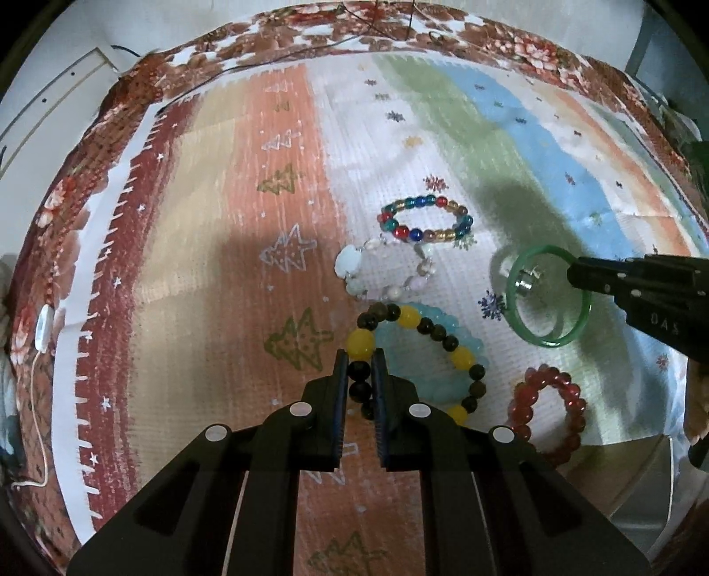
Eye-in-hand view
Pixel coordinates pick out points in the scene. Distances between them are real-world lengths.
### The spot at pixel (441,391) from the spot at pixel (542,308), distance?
10 cm or so.

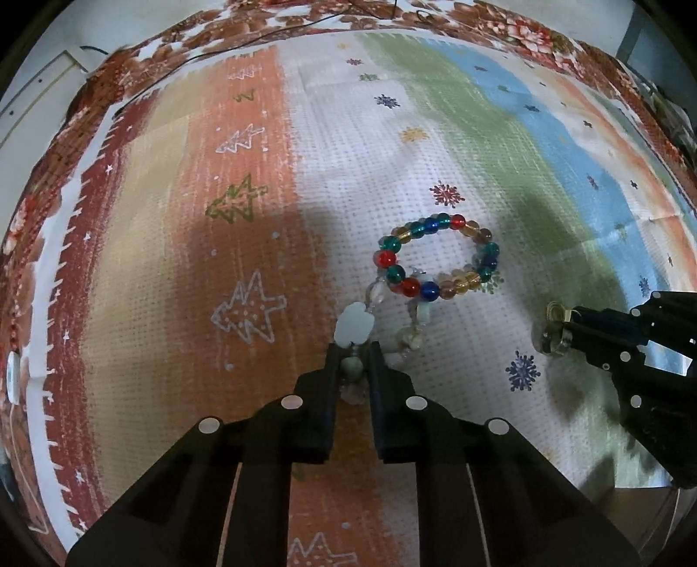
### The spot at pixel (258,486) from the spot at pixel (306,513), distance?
7 cm or so.

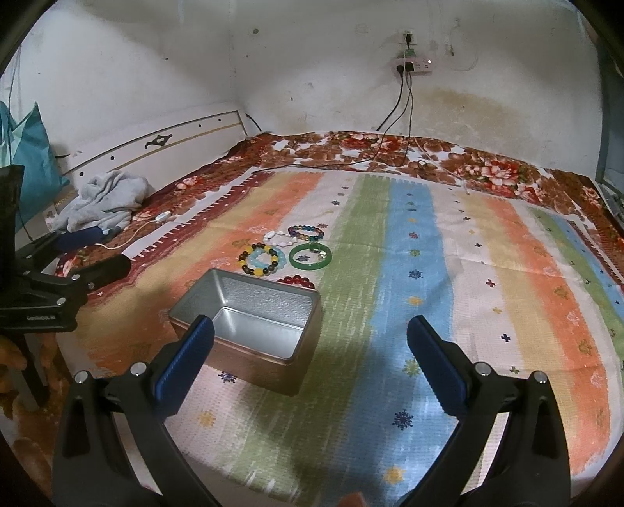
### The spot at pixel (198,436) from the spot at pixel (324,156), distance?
97 cm or so.

